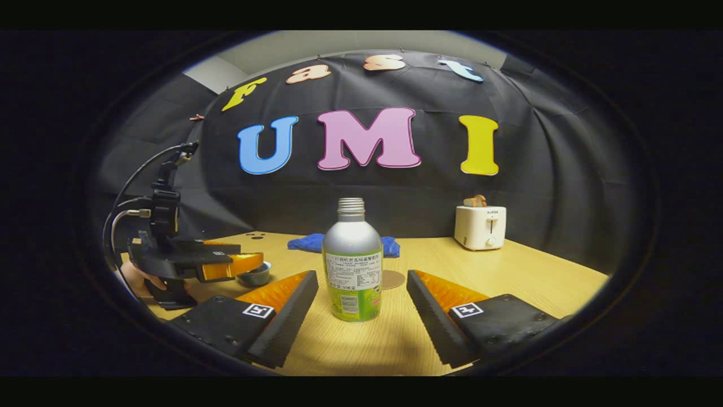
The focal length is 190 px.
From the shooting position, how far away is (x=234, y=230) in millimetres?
677

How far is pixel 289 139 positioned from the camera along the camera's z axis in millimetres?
631

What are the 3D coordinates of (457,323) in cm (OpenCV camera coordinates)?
(5.0, 6.8, 6.6)

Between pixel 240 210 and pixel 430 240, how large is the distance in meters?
0.835

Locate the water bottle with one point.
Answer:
[352,263]

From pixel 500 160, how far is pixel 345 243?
0.717m

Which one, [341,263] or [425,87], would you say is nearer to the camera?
[341,263]

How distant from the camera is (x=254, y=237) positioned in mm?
695

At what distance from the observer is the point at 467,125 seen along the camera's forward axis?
0.536 meters

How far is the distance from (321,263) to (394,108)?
2.112 ft

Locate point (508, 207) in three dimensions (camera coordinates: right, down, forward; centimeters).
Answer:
(60.9, -0.9, 57.2)

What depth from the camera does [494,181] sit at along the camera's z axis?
1.856 feet

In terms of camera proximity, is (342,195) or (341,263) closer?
(341,263)

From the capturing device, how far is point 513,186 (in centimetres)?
54.9

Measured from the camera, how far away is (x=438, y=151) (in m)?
0.587

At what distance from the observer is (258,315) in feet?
0.225

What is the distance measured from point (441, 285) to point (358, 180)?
0.574 m

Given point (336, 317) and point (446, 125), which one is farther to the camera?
point (446, 125)
